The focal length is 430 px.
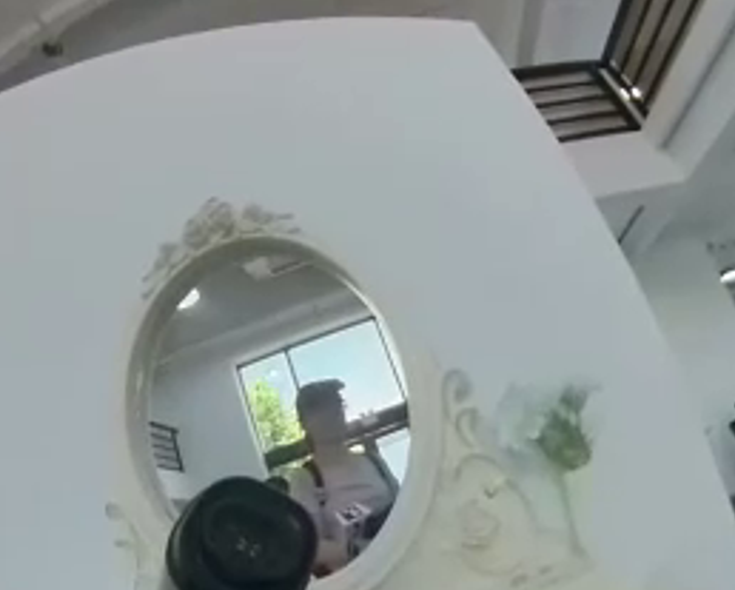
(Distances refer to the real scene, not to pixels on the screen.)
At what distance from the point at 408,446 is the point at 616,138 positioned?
3.091 m

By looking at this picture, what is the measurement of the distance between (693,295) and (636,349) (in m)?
4.125

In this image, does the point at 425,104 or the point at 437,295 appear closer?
the point at 437,295

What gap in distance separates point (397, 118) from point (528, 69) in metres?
3.060

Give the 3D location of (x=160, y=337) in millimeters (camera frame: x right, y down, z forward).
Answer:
(-374, 61, 774)

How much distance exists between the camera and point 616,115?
9.957 ft

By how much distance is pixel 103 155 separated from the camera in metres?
0.958

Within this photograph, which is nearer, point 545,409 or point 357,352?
point 545,409

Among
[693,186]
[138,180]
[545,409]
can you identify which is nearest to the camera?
[545,409]

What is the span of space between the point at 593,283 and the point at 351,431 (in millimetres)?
480

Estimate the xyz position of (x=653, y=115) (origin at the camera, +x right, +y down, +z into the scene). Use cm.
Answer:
(187.1, -137.4, 268.4)

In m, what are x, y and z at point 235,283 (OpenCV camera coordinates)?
(-0.237, -0.026, 0.800)

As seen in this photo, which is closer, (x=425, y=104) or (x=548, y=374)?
(x=548, y=374)

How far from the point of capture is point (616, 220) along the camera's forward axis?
313.3 centimetres

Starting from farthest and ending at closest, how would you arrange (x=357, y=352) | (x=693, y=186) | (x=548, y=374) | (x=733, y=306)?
(x=733, y=306)
(x=693, y=186)
(x=357, y=352)
(x=548, y=374)

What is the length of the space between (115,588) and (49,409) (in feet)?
1.084

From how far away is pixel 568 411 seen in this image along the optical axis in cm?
52.3

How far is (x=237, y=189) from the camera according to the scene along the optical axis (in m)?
0.843

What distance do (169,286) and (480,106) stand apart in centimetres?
69.7

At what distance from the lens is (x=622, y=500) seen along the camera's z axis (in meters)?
0.515

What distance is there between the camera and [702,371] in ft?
10.790

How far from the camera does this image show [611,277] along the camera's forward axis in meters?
0.700

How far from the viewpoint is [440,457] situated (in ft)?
1.854
